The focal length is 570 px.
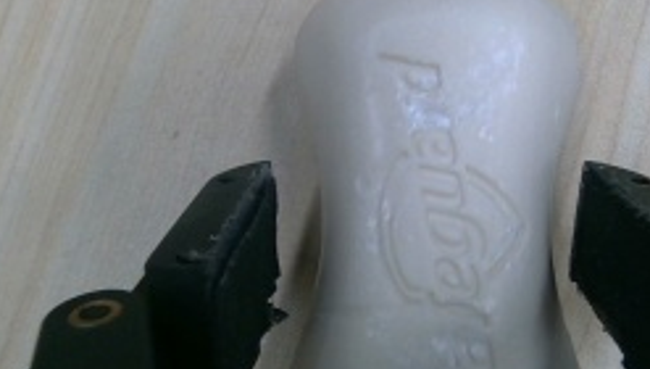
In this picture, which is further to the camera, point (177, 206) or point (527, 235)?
point (177, 206)

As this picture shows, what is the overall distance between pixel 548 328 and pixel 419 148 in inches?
1.37

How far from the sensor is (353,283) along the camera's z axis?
0.289ft

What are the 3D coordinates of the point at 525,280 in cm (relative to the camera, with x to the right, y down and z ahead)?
(3.1, 1.5, 8.6)

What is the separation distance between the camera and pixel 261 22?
0.13m

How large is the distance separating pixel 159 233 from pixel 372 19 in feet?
0.21

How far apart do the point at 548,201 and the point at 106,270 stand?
91 millimetres

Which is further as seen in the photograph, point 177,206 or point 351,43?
point 177,206

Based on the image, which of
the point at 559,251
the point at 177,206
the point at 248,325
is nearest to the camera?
the point at 248,325

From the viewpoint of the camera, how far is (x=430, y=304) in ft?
0.28

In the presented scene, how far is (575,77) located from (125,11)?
3.80 inches

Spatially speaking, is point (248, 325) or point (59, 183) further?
point (59, 183)

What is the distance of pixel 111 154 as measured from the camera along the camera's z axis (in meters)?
0.13

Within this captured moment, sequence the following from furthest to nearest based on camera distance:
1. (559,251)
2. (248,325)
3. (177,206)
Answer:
1. (177,206)
2. (559,251)
3. (248,325)

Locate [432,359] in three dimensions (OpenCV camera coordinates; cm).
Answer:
(1.6, 2.6, 8.4)

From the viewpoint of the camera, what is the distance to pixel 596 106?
11.5cm

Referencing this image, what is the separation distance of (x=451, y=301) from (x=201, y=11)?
84mm

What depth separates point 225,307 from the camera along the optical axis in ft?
0.24

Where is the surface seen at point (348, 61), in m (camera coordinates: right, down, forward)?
(0.004, -0.020, 0.091)

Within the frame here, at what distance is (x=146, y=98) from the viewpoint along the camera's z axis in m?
0.13

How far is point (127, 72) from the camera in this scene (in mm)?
129

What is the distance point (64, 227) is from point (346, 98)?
0.240 feet

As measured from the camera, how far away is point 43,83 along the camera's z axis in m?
0.13
